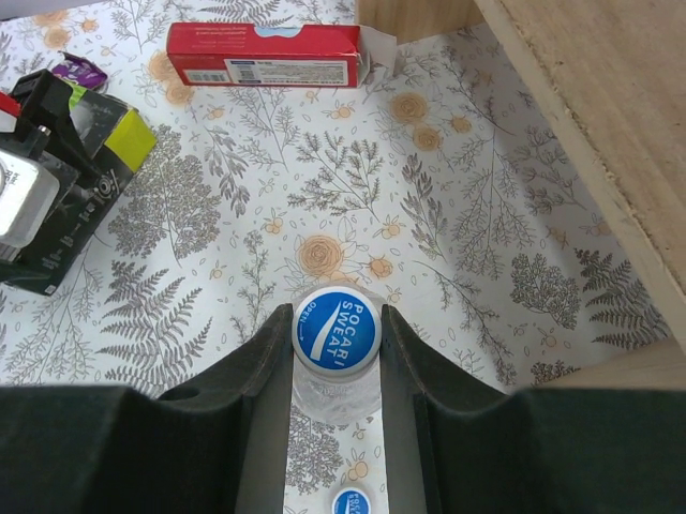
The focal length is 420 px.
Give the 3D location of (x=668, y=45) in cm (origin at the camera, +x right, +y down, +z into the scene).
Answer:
(14.1, -9.4, 18.1)

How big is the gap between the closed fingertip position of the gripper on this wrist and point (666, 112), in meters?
0.16

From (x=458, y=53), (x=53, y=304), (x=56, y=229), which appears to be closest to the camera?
(x=56, y=229)

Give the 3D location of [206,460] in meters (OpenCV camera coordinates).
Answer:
(-0.015, 0.022, 0.046)

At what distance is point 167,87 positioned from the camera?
447 millimetres

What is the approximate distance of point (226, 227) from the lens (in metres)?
0.39

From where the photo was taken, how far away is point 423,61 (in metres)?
0.45

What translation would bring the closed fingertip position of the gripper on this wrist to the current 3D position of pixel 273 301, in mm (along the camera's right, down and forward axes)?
(-59, 16, 219)

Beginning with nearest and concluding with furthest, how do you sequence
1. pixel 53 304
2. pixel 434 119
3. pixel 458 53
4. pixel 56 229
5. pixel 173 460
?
pixel 173 460, pixel 56 229, pixel 53 304, pixel 434 119, pixel 458 53

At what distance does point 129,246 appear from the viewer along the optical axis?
0.39m

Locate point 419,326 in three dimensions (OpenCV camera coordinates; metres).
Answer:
(0.065, 0.055, 0.358)

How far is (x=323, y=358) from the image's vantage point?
0.13 m

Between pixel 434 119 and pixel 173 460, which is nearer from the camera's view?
pixel 173 460

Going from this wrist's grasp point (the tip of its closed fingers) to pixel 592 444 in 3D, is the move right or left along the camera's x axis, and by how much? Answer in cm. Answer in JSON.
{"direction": "right", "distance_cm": 2.0}

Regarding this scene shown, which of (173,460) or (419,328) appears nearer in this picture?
(173,460)

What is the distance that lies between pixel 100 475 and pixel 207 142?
1.417 feet

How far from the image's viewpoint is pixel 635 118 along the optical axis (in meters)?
0.17

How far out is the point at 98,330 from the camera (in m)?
0.36

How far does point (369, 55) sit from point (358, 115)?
2.42 inches

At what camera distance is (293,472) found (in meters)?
0.09

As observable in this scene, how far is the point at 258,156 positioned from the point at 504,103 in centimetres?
25.7

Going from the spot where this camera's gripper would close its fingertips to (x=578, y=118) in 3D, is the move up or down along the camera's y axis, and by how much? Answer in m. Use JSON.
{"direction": "up", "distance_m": 0.078}

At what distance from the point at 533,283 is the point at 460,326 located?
0.08 metres

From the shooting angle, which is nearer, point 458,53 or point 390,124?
point 390,124

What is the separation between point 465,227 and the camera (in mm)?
387

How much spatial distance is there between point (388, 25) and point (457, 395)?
0.45 m

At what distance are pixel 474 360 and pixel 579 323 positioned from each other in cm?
9.7
